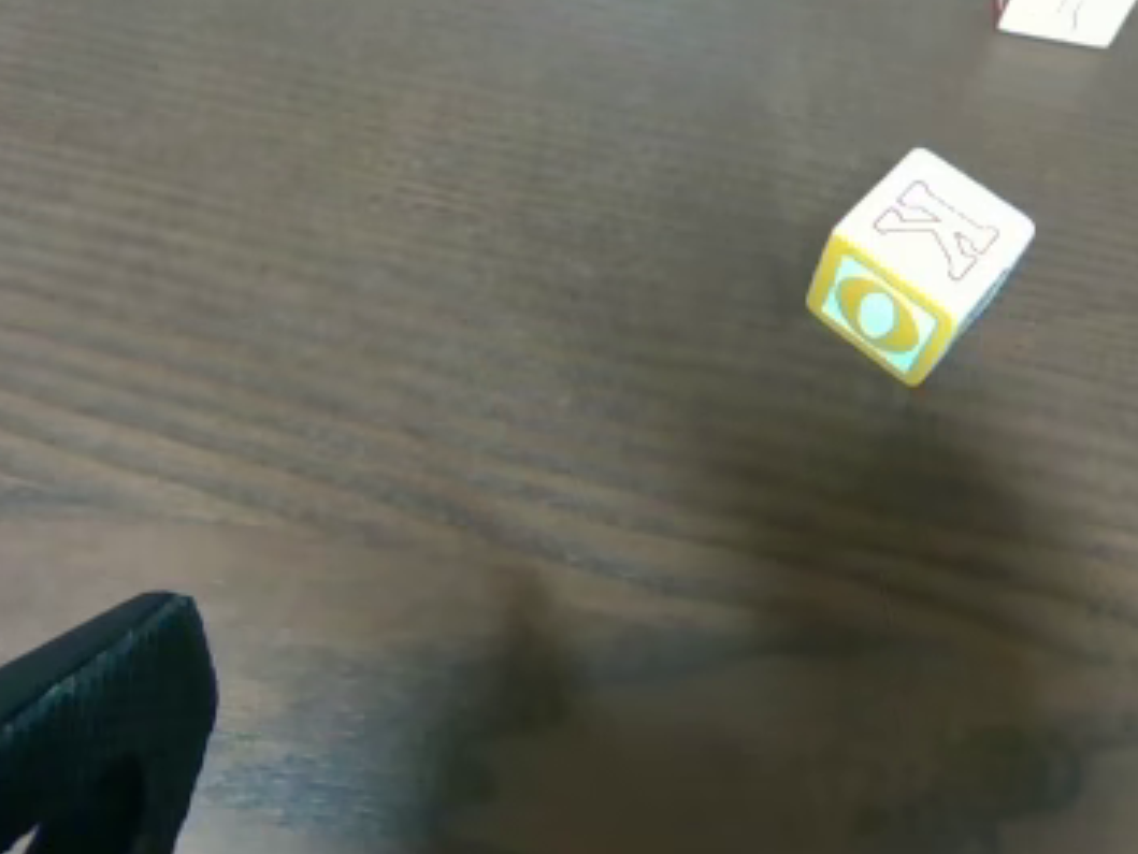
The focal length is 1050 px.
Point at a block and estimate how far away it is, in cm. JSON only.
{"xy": [926, 246], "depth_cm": 20.1}
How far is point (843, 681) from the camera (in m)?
0.186
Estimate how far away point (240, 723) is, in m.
0.173
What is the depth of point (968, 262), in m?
0.200
